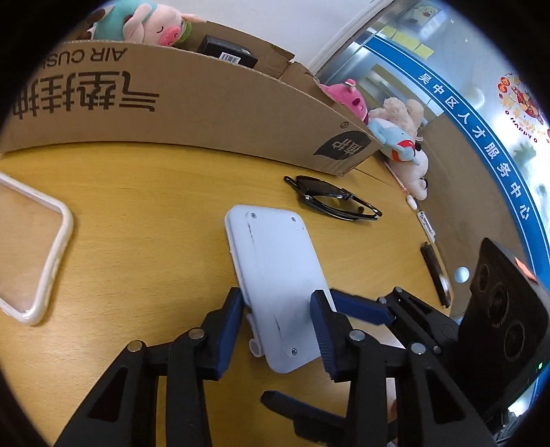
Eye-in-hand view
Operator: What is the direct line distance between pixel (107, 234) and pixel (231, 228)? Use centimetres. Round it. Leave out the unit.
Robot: 8
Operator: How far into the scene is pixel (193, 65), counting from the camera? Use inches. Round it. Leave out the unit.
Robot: 3
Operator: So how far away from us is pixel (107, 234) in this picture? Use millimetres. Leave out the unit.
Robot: 95
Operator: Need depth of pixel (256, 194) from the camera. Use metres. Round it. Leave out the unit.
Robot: 0.18
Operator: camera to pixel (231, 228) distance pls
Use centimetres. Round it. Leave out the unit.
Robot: 12
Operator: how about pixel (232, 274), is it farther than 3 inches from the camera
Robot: Yes
